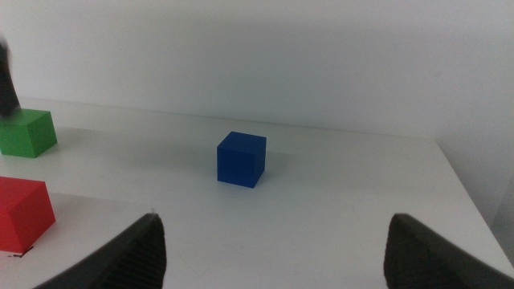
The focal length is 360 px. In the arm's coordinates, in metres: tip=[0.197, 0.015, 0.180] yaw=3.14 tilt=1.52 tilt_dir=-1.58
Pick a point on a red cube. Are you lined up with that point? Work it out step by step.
Red cube: at (22, 213)
Spot straight below the gripper: below the image
Offset right in the image: about -0.219 m
Offset up in the image: about 0.190 m
Image right, in the arm's axes = (cos(yaw), sin(yaw)) = (cos(3.14), sin(3.14)) = (-1.000, 0.002)
Image up, in the arm's axes = (-sin(yaw), cos(yaw)) = (-0.002, -1.000)
Move = offset right * image right + offset up * image up = -0.219 * (-1.000, 0.002) + 0.190 * (-0.002, -1.000) = (0.219, -0.190) m
New position = tip + move = (0.197, 0.015) + (0.219, -0.190) = (0.416, -0.175) m
Length of the move = sqrt(0.219^2 + (-0.190)^2) = 0.290 m
Lined up (within 0.02 m)? 0.290 >= 0.02, so no
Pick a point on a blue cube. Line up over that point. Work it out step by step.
Blue cube: at (240, 159)
Spot straight below the gripper: below the image
Offset right in the image: about -0.021 m
Offset up in the image: about 0.309 m
Image right, in the arm's axes = (cos(yaw), sin(yaw)) = (cos(3.14), sin(3.14)) = (-1.000, 0.002)
Image up, in the arm's axes = (-sin(yaw), cos(yaw)) = (-0.002, -1.000)
Move = offset right * image right + offset up * image up = -0.021 * (-1.000, 0.002) + 0.309 * (-0.002, -1.000) = (0.020, -0.309) m
New position = tip + move = (0.197, 0.015) + (0.020, -0.309) = (0.217, -0.294) m
Length of the move = sqrt(0.020^2 + (-0.309)^2) = 0.310 m
Lined up to begin with (within 0.02 m)? 0.310 >= 0.02, so no
